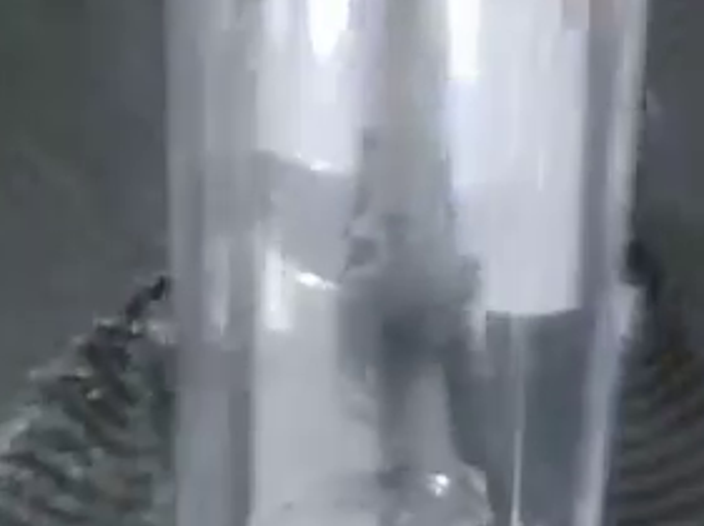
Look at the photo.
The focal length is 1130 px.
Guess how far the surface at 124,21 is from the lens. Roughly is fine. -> roughly 127 mm
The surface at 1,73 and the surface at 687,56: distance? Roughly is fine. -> roughly 77 mm
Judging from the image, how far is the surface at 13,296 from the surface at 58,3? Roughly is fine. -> roughly 35 mm
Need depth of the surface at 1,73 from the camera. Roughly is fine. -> roughly 130 mm
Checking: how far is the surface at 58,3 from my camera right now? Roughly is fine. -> roughly 127 mm
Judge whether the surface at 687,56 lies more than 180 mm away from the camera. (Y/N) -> N
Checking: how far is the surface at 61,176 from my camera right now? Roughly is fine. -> roughly 133 mm
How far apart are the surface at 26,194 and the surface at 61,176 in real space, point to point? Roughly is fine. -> roughly 5 mm
